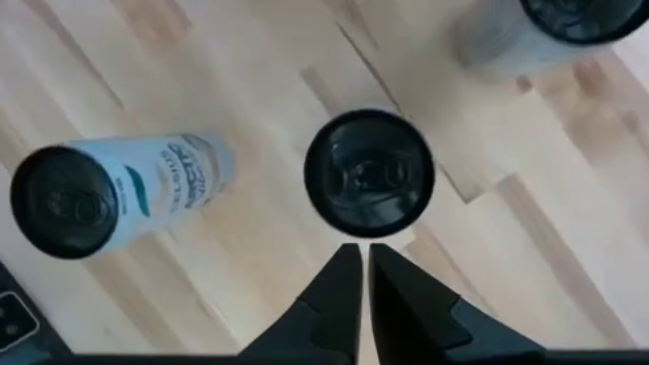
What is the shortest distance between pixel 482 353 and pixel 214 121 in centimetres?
31.6

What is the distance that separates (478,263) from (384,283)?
10.74 inches

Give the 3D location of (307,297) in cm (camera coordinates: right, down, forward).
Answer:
(-0.3, 2.0, 7.5)

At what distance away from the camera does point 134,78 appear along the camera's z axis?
348 millimetres

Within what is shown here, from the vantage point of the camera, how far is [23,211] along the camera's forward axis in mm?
203

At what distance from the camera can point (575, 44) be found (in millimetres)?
161

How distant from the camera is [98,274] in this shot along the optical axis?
1.238 ft

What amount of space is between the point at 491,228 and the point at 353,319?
0.28 m

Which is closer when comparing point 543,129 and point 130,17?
point 543,129

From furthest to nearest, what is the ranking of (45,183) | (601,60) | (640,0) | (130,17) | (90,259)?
1. (90,259)
2. (130,17)
3. (601,60)
4. (45,183)
5. (640,0)

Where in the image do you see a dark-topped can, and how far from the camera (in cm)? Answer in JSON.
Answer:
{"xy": [369, 175], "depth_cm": 18.0}

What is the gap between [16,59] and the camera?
0.36 meters

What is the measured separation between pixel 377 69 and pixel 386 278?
0.26m

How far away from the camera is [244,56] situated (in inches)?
13.13

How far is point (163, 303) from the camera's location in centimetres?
37.3

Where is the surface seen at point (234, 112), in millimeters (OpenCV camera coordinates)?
(-71, -55, 341)

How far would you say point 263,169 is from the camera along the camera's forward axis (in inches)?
13.54

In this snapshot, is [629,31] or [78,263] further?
[78,263]
